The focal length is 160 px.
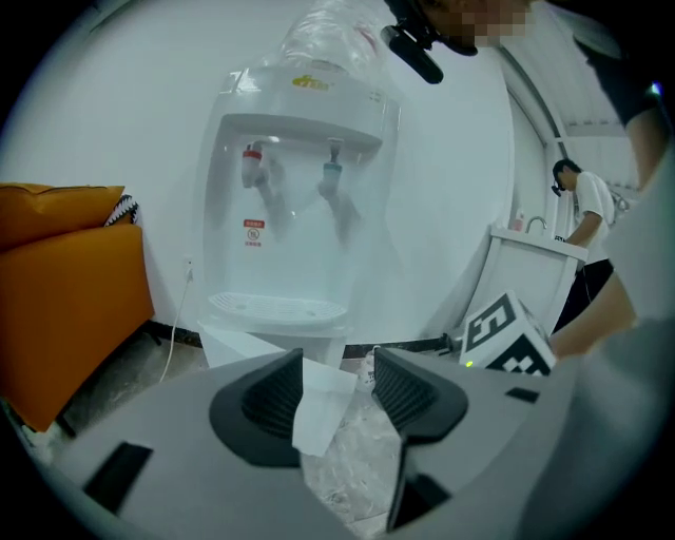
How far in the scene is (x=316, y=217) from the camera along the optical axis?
0.806ft

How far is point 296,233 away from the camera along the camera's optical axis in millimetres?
247

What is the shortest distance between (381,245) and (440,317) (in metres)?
0.570

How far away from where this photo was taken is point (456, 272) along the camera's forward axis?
0.693m

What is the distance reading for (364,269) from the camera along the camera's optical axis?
0.259 m

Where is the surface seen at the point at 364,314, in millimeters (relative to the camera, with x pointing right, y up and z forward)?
(107, -183, 648)

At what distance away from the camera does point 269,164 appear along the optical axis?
205 millimetres

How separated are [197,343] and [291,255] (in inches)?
27.58

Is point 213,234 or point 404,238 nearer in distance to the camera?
point 213,234

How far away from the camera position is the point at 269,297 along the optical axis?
10.42 inches

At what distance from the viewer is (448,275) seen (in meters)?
0.687

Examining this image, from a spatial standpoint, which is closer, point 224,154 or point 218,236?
point 224,154

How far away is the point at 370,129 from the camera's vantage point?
185 mm

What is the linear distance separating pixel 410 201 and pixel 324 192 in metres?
0.439

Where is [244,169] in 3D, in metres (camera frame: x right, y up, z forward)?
(-0.119, 0.129, 0.163)

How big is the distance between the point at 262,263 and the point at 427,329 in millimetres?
874

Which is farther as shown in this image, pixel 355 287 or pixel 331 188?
pixel 355 287
